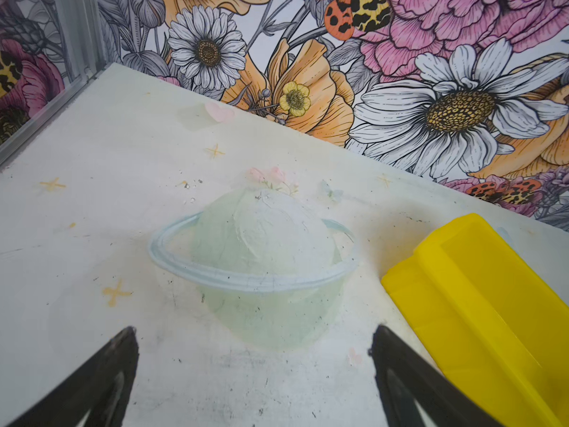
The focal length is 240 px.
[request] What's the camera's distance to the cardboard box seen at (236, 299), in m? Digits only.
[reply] not in frame
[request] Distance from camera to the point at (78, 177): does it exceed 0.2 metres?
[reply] yes
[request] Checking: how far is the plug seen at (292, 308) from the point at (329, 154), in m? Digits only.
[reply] no plug in this image
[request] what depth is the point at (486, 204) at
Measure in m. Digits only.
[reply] 0.598
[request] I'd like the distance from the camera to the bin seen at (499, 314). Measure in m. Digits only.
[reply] 0.391
